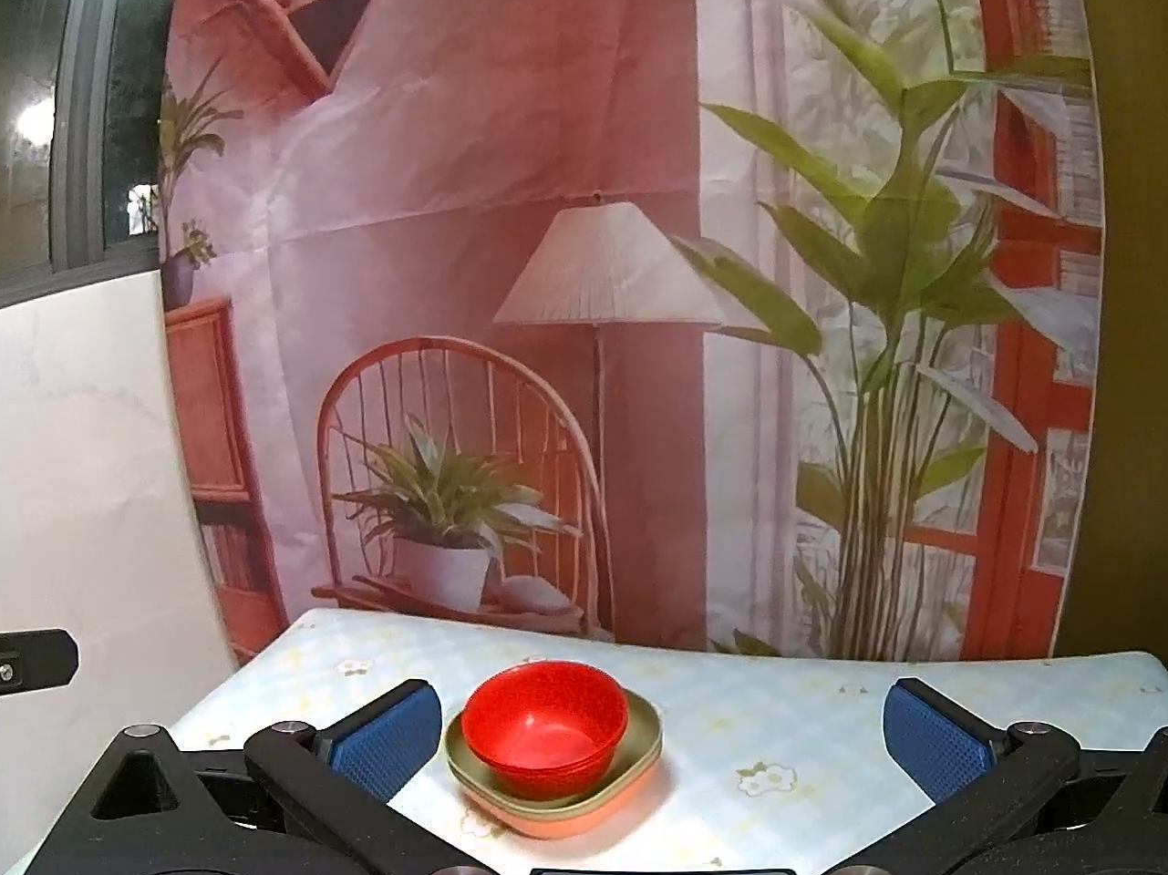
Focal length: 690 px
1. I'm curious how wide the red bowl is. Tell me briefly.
I'd put it at 0.118 m.
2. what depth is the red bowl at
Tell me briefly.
It's roughly 0.520 m from the lens.
